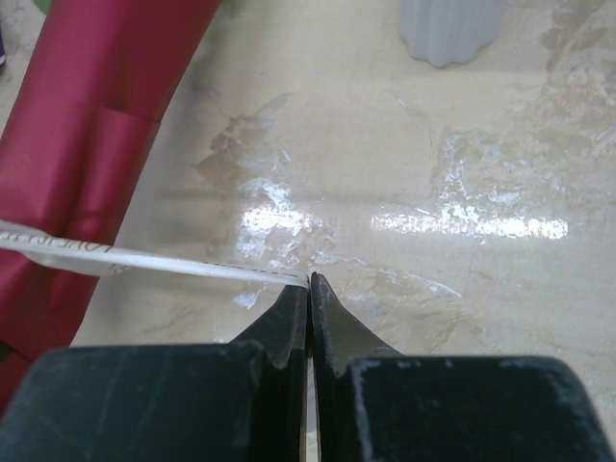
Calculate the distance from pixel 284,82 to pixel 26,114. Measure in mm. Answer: The distance is about 210 mm.
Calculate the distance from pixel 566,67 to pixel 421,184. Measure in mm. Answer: The distance is about 147 mm.
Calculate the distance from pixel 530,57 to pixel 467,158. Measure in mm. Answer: The distance is about 98 mm.
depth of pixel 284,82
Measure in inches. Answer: Close to 14.3 in.
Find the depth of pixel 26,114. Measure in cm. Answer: Somewhere near 24.7 cm.
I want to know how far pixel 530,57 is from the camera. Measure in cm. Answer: It's about 31.0 cm away.
